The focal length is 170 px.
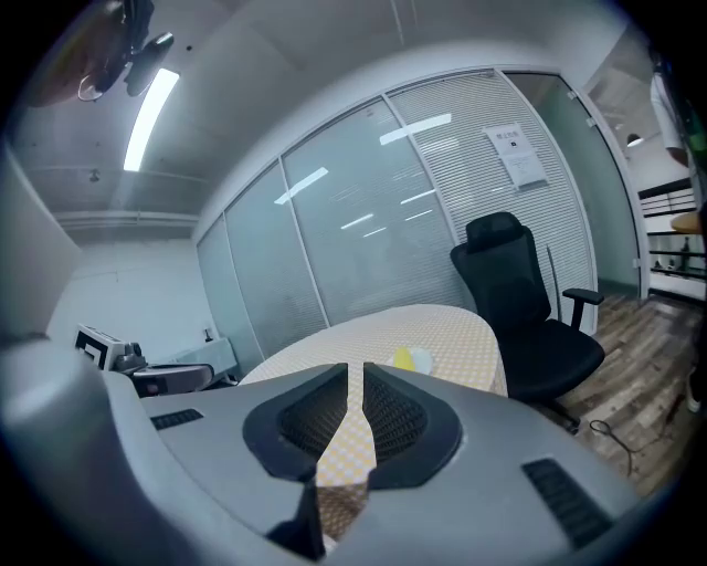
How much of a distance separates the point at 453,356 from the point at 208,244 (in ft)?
9.463

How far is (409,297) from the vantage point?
1.102m

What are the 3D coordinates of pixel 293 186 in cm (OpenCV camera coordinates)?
(-53.2, -84.1, 129.3)

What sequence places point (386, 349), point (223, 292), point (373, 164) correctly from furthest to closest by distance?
point (223, 292), point (373, 164), point (386, 349)

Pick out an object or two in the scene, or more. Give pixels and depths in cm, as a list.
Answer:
- corn cob [408, 359]: 36.9 cm

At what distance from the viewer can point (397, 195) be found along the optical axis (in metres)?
1.025

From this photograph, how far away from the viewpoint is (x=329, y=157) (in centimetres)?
114.3

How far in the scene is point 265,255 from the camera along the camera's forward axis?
1497 millimetres

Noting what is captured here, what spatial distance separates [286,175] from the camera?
4.275 ft

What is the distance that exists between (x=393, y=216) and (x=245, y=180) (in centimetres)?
166.9

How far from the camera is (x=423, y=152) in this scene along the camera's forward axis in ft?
2.983

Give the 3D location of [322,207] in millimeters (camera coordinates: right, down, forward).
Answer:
(-253, -589, 1228)

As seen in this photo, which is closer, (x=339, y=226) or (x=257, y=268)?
(x=339, y=226)

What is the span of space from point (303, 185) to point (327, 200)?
297 mm

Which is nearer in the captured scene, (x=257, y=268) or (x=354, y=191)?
(x=354, y=191)

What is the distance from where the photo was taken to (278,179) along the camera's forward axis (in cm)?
132.9

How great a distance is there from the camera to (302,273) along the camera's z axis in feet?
4.496

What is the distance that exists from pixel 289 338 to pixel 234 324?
39.48 inches
